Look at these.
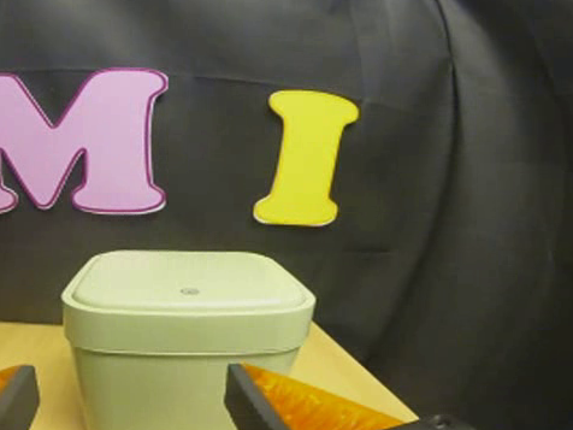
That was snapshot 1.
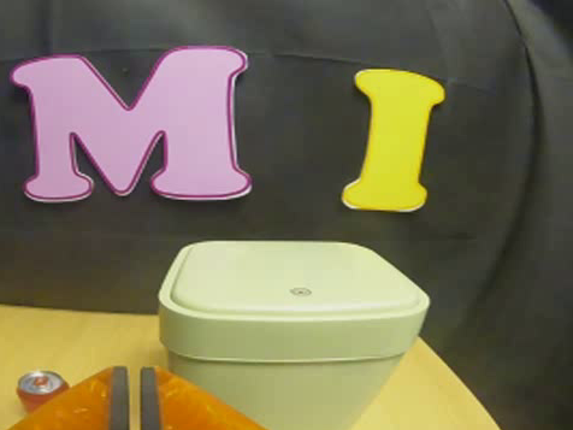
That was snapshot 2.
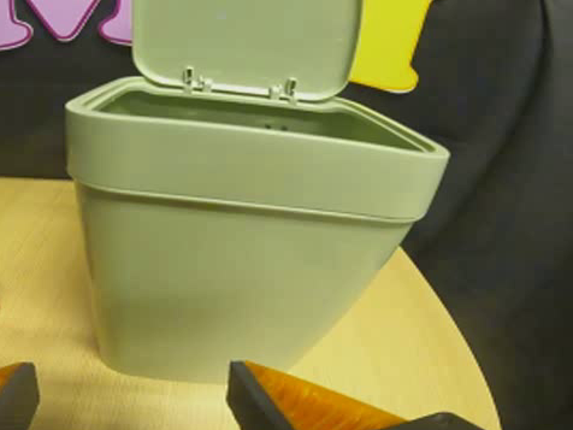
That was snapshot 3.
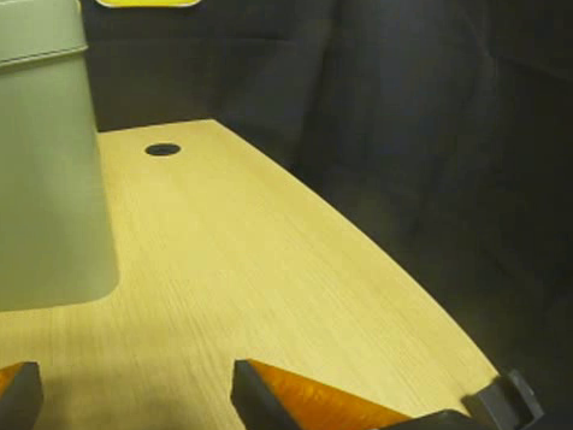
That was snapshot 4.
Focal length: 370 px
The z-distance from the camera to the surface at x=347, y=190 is 73cm.
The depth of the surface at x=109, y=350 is 21cm.
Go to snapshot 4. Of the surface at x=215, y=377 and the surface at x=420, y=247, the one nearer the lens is the surface at x=215, y=377.
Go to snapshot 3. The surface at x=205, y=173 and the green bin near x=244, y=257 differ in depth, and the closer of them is the surface at x=205, y=173.
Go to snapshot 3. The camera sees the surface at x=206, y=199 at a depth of 17cm.
